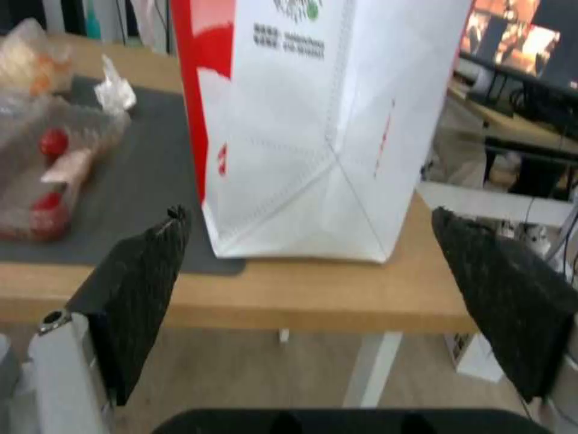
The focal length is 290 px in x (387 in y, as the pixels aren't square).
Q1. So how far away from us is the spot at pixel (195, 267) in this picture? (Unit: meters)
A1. The spot at pixel (195, 267) lies at roughly 0.306 m from the camera.

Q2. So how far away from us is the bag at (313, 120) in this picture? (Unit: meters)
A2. The bag at (313, 120) lies at roughly 0.267 m from the camera.

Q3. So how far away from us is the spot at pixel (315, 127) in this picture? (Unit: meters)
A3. The spot at pixel (315, 127) lies at roughly 0.270 m from the camera.

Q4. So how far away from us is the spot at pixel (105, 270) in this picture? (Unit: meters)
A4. The spot at pixel (105, 270) lies at roughly 0.083 m from the camera.

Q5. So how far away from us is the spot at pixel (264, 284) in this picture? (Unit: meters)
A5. The spot at pixel (264, 284) lies at roughly 0.312 m from the camera.

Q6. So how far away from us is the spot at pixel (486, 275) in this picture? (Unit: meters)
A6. The spot at pixel (486, 275) lies at roughly 0.095 m from the camera.

